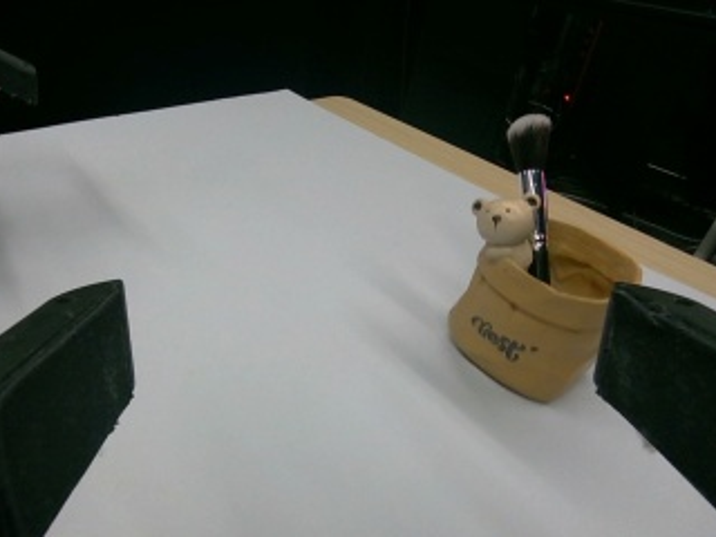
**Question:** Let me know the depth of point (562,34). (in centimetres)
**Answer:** 186.5 cm

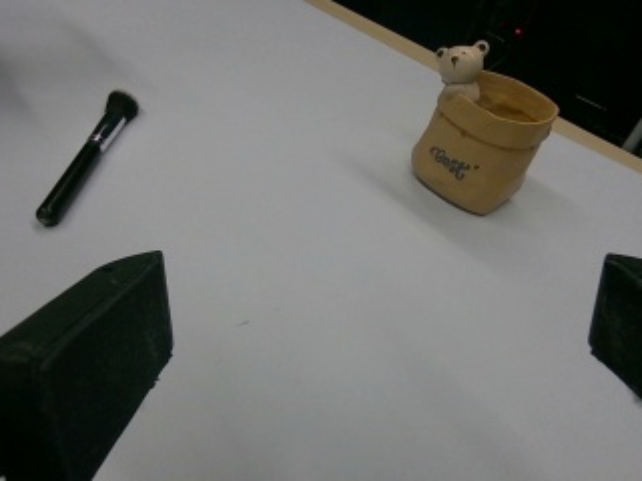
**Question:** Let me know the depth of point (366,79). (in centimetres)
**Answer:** 47.0 cm

